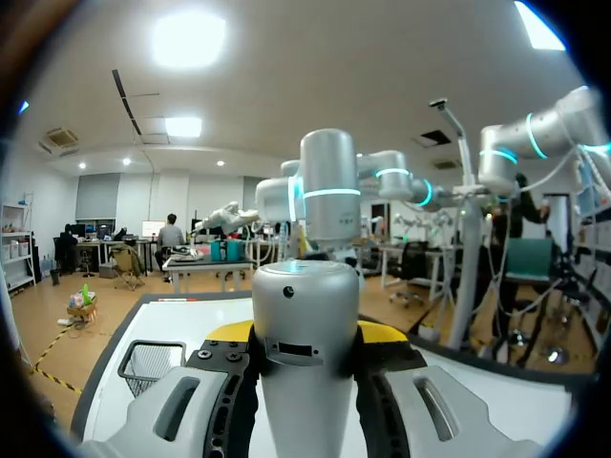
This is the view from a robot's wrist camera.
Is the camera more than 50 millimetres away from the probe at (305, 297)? Yes
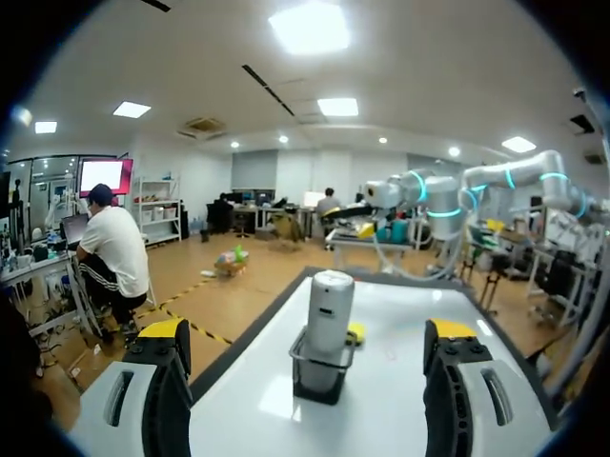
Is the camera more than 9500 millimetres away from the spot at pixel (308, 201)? No
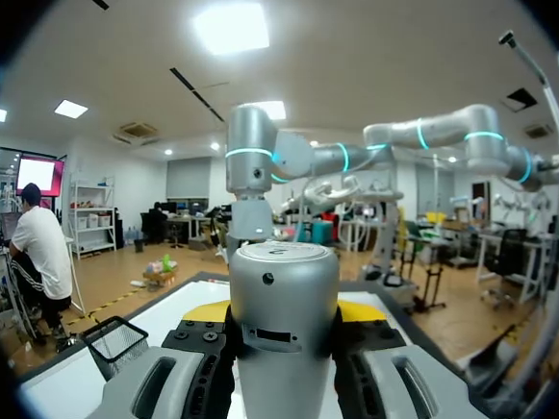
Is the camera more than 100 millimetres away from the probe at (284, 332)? No
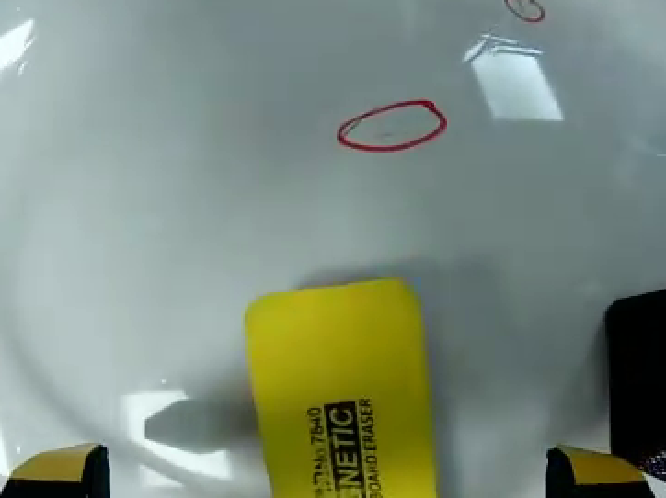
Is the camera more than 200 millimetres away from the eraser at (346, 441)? No
